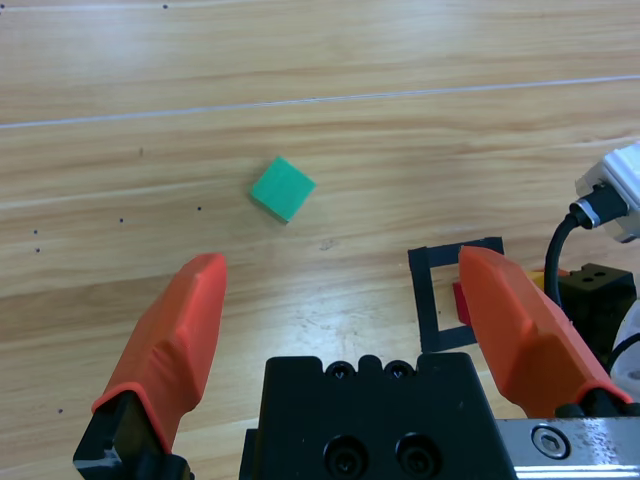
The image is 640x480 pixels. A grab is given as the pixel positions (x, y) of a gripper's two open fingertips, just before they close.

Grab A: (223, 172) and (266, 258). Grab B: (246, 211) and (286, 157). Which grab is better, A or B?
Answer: B

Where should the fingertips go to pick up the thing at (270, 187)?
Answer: [[252, 173], [308, 215]]

